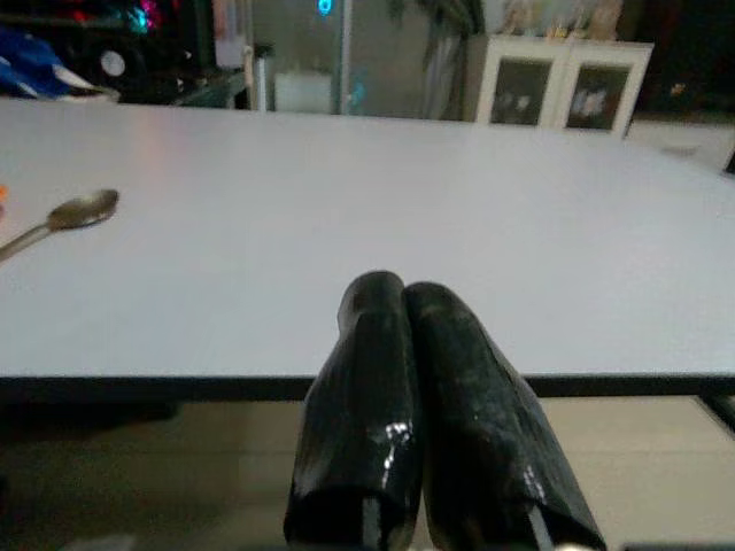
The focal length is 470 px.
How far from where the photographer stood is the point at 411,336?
7.6cm

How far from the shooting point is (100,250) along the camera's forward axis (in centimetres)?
29.8

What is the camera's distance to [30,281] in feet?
0.859

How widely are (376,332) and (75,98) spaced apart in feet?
3.480

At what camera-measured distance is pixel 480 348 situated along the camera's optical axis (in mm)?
69

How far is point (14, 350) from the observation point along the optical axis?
0.212 meters

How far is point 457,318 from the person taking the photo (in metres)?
0.075

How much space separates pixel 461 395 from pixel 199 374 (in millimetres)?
175

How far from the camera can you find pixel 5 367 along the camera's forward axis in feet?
0.663

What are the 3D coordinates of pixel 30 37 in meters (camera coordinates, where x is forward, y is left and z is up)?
(0.946, 0.690, 0.481)

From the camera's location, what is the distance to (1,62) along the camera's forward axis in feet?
2.950

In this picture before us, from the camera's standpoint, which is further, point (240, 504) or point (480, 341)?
point (240, 504)

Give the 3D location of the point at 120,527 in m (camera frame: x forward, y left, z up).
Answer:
(0.833, 0.447, -0.456)

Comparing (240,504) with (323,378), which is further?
(240,504)

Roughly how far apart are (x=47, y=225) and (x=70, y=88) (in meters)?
0.797

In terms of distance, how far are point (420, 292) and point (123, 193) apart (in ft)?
1.243

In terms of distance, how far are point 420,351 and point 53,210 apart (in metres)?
0.352

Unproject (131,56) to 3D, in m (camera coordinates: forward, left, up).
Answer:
(1.089, 0.559, 0.509)

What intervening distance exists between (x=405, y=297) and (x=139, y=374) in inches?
6.58

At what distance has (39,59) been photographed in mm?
931
